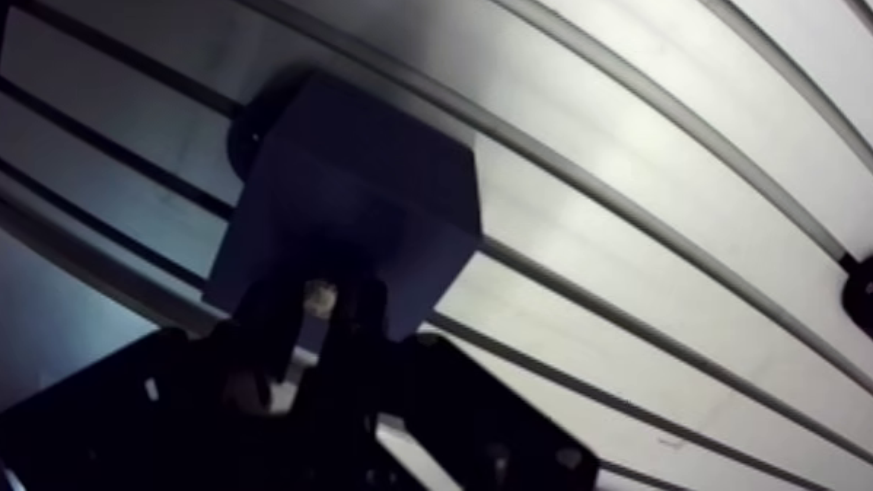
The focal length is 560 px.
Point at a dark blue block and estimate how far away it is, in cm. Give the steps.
Position in the image: (360, 194)
Opposite edges: (246, 181), (463, 267)
Size in pixels = √((463 - 246)² + (267 - 181)²) = 233 px
Real size ≈ 7.3 cm
Depth = focal length · real size / size in pixels = 560 · 7.3 / 233 = 17.5 cm
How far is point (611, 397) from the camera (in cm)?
31.0
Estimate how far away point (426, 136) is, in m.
0.219
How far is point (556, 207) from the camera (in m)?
0.246
